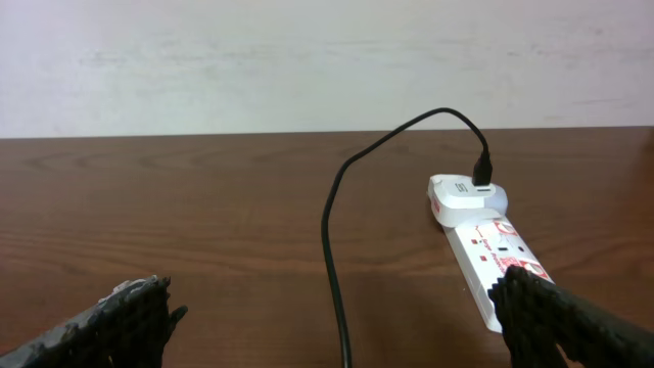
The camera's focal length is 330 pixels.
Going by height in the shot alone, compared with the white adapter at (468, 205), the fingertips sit lower.
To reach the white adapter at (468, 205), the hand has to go right.
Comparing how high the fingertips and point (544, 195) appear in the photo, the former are lower.
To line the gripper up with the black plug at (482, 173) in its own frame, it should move 6.3 inches right and 2.3 inches down.
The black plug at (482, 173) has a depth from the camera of 13.1 inches.
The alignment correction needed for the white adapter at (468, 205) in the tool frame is 5.6 inches right and 3.4 inches down.
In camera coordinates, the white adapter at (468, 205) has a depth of 12.9 inches.
